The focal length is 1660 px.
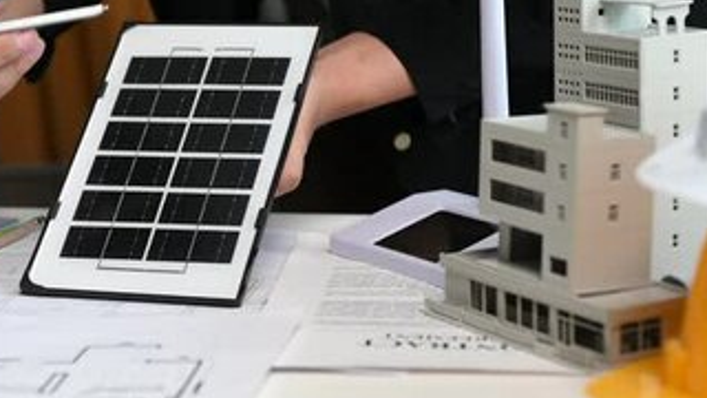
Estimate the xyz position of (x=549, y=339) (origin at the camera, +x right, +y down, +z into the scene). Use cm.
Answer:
(11, 8, 99)

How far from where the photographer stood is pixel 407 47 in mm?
1404

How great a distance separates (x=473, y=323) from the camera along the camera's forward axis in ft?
3.44

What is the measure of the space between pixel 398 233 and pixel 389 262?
0.15 ft

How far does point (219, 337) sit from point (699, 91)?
331mm

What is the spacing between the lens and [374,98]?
139cm

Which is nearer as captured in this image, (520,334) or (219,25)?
(520,334)

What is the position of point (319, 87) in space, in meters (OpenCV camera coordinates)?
(-0.03, -0.09, 1.33)

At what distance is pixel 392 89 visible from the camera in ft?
4.59

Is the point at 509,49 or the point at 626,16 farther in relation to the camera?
the point at 509,49

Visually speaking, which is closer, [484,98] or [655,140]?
[655,140]

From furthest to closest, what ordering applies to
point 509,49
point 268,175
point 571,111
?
point 509,49 → point 268,175 → point 571,111

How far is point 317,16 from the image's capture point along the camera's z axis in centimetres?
173

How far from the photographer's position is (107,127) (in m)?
1.22

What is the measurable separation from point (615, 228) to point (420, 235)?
0.87 feet

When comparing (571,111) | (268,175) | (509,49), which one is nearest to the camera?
(571,111)

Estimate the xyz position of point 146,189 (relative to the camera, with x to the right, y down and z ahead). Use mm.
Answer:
(-147, -7, 1172)

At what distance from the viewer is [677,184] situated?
849mm

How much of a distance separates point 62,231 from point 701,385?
481 millimetres

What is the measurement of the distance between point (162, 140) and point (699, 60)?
387 millimetres

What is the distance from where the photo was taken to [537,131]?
3.20ft

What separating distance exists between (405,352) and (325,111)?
1.25 ft

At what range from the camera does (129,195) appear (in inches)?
46.2
